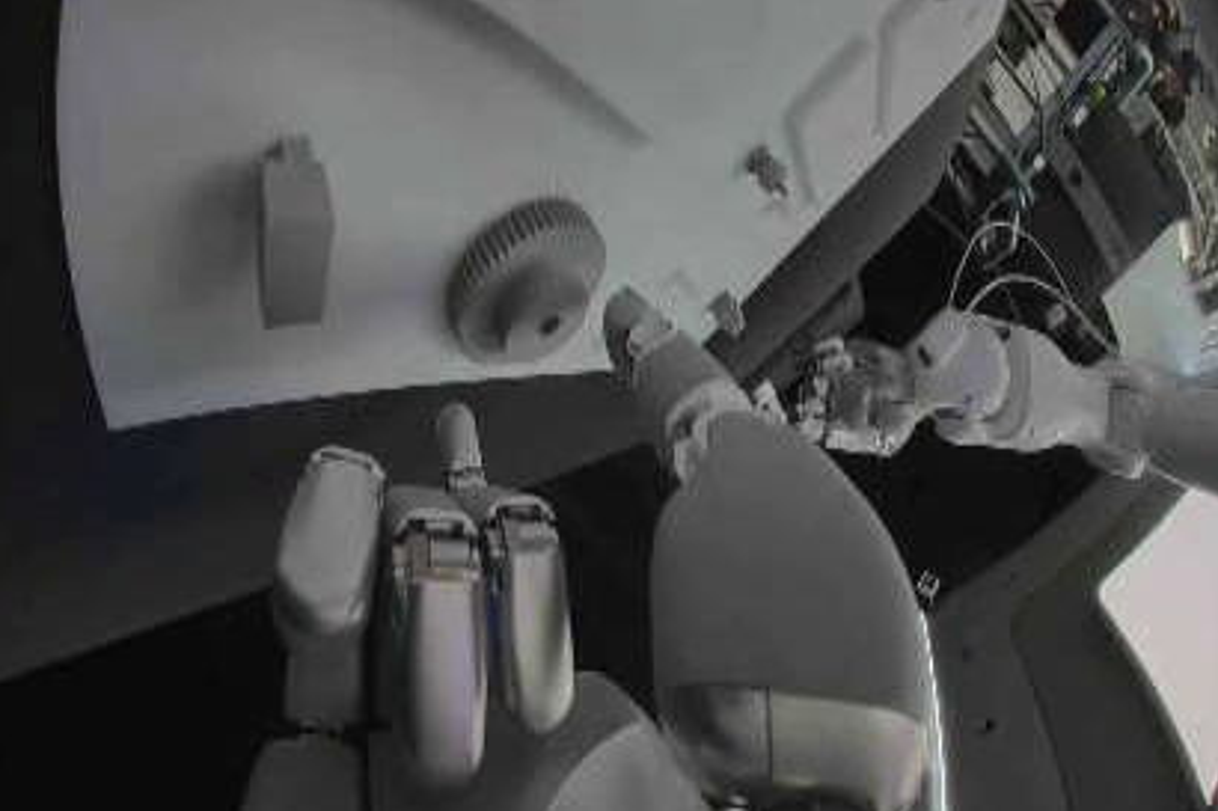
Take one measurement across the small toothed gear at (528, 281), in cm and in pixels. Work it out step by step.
Real span ≈ 5.5 cm
Edge pixels: (464, 346), (590, 220)
Apparent span = √((590 − 464)² + (346 − 220)²) = 178 px
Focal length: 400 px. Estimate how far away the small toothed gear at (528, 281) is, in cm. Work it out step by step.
Depth = focal length × real span / apparent span = 400 × 5.5 / 178 = 12.4 cm
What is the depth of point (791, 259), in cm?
32.3
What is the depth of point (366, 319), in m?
0.113
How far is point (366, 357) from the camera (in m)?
0.125
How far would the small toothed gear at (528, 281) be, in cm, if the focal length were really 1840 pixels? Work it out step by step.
Depth = focal length × real span / apparent span = 1840 × 5.5 / 178 = 56.9 cm
